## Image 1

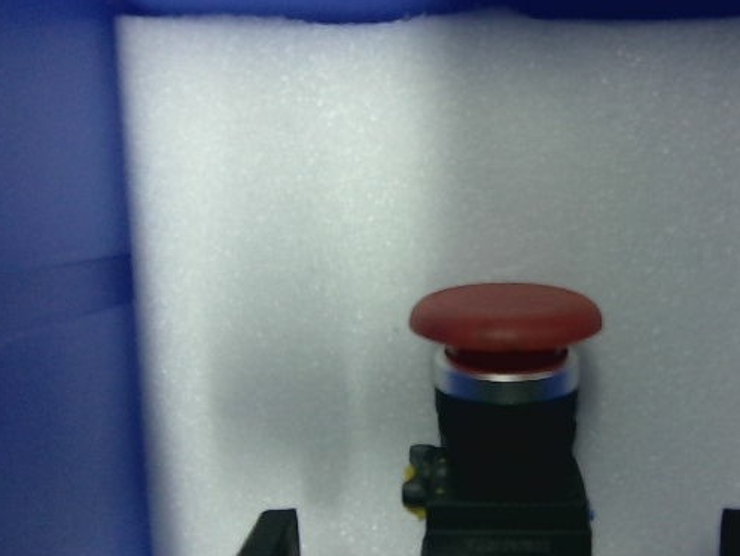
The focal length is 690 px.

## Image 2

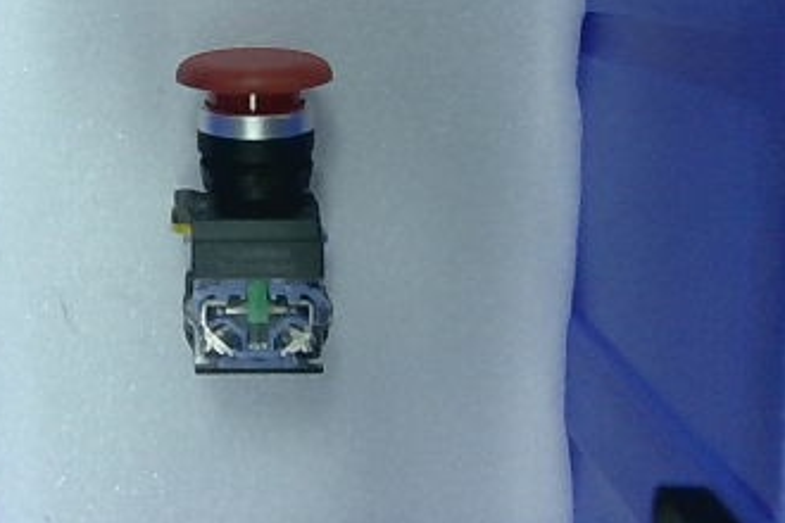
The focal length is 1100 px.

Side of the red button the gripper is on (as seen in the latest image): right
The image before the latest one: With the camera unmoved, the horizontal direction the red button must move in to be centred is left.
